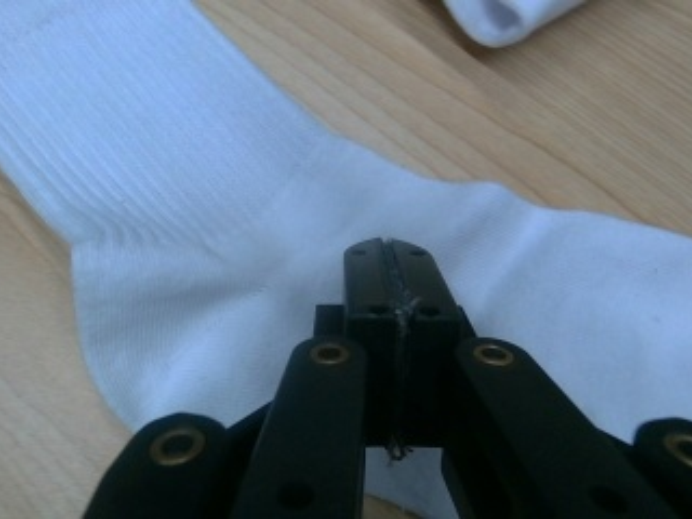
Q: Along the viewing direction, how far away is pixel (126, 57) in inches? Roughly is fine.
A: 5 inches
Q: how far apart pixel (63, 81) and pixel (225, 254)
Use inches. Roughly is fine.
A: 3 inches
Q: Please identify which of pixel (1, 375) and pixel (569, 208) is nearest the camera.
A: Pixel (1, 375)
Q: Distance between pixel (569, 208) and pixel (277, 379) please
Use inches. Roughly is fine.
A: 4 inches
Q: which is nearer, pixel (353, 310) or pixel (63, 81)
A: Pixel (353, 310)
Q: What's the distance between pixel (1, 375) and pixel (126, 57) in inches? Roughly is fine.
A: 4 inches
